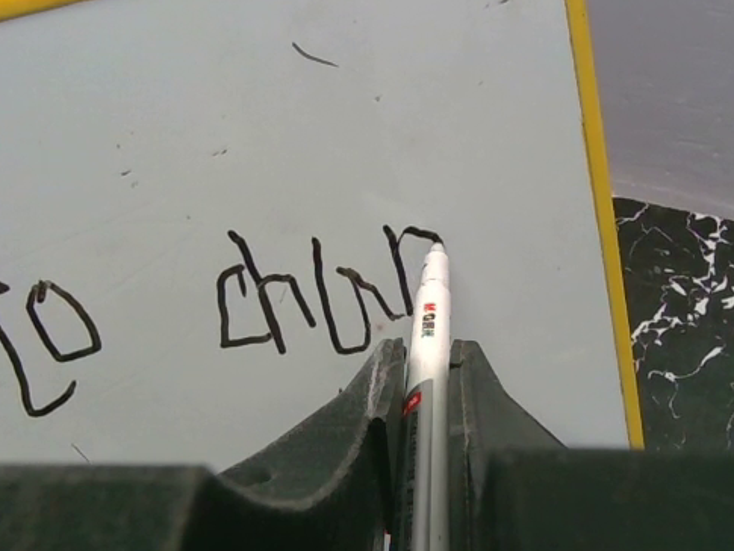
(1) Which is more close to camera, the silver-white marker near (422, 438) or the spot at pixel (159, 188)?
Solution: silver-white marker near (422, 438)
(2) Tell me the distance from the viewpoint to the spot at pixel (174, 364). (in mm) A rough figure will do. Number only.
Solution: 224
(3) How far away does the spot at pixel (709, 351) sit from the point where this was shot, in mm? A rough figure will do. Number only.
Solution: 369
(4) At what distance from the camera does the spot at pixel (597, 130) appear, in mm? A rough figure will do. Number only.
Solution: 200
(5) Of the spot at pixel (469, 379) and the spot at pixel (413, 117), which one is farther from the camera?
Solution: spot at pixel (413, 117)
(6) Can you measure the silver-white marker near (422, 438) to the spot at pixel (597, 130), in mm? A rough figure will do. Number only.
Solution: 136
